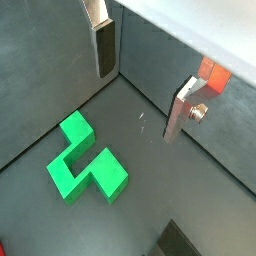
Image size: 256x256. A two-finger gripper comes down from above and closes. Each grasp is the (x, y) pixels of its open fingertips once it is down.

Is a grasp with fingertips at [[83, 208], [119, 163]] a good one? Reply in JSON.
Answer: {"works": false, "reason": "off_balance"}

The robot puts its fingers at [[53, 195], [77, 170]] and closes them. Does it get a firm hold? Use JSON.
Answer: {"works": true}

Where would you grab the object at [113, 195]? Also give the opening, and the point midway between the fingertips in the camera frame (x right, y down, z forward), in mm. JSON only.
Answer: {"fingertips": [[54, 194], [77, 171]], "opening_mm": 50, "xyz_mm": [-110, 75, 292]}

